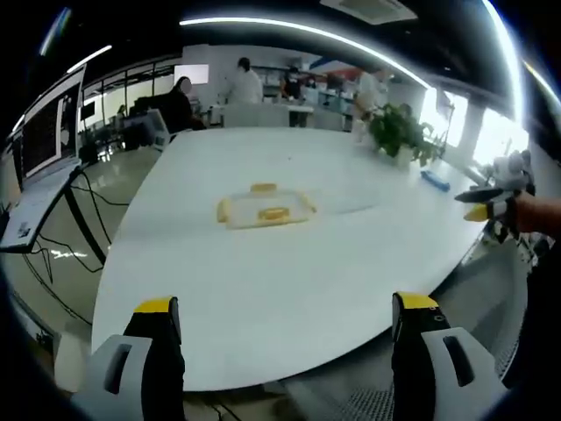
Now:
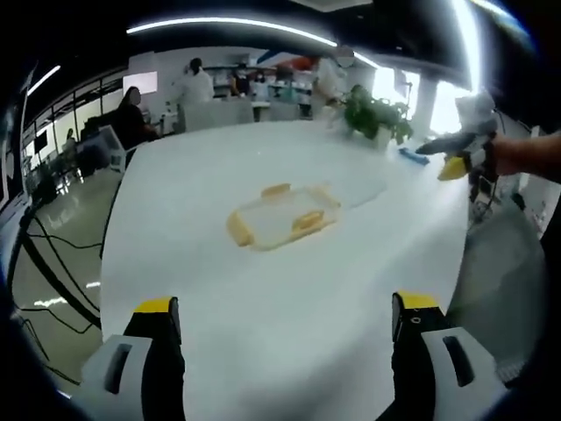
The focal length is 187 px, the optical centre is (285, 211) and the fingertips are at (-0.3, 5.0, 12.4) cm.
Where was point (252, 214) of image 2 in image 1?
[239, 202]
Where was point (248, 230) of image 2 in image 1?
[226, 212]
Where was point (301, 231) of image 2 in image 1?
[266, 220]
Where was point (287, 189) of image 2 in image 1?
[273, 189]
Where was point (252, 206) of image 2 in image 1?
[242, 197]
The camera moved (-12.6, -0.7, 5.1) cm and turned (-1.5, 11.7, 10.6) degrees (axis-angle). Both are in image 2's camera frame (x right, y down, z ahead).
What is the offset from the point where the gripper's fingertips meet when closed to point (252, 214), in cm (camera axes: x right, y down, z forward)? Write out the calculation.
Match in image 1: (239, 202)
Lens distortion: small
Without the rotation = (239, 202) rotated by (1.5, -11.7, -10.6) degrees = (194, 209)
Disparity in x = 194 - 252 = -58 px
Pixels from centre = 194 - 285 = -91 px
Depth = (focal length * move right - pixels from centre * move ahead) / disparity = (187 * (-12.6) - (-91) * 5.1) / (-58) = (-2356.2 - (-464.1)) / (-58) = -1892.1 / (-58) = 32.6 cm
Right of the camera = (x - centre x) * depth / focal length = (252 - 285) * 32.6 / 187 = -5.8 cm
Down from the camera = (y - centre y) * depth / focal length = (214 - 211) * 32.6 / 187 = 0.5 cm
Offset = (right, down, depth) - fingertips = (-5.8, 0.5, 32.6) - (-0.3, 5.0, 12.4) = (-5.5, -4.5, 20.2) cm
Between the fingers? no
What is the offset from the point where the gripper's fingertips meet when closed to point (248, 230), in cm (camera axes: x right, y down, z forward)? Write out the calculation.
Match in image 1: (226, 212)
Lens distortion: small
Without the rotation = (226, 212) rotated by (1.5, -11.7, -10.6) degrees = (182, 223)
Disparity in x = 182 - 248 = -66 px
Pixels from centre = 182 - 285 = -103 px
Depth = (focal length * move right - pixels from centre * move ahead) / disparity = (187 * (-12.6) - (-103) * 5.1) / (-66) = (-2356.2 - (-525.3)) / (-66) = -1830.9 / (-66) = 27.7 cm
Right of the camera ≈ -5.7 cm
Down from the camera ≈ 2.9 cm
Offset = (right, down, depth) - fingertips = (-5.7, 2.9, 27.7) - (-0.3, 5.0, 12.4) = (-5.4, -2.1, 15.3) cm
Between the fingers? no
